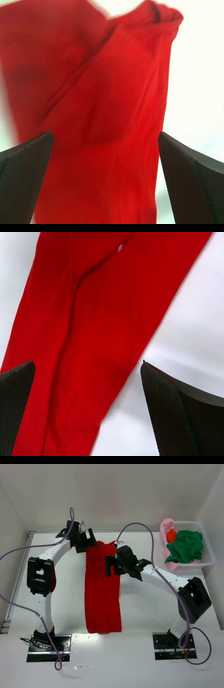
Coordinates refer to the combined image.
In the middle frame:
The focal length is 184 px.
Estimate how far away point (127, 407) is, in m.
0.266
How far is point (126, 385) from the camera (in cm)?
26.4
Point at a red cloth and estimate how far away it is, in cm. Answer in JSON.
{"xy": [94, 325], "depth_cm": 26.1}
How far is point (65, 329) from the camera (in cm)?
27.1
